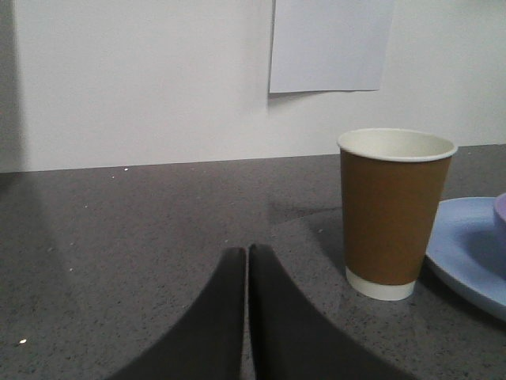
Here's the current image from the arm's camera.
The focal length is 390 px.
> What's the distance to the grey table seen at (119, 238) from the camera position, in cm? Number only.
40
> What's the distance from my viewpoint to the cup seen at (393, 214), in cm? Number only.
29
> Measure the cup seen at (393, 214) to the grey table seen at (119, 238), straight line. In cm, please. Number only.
27
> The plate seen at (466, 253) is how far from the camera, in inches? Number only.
14
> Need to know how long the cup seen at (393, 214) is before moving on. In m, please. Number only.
0.14
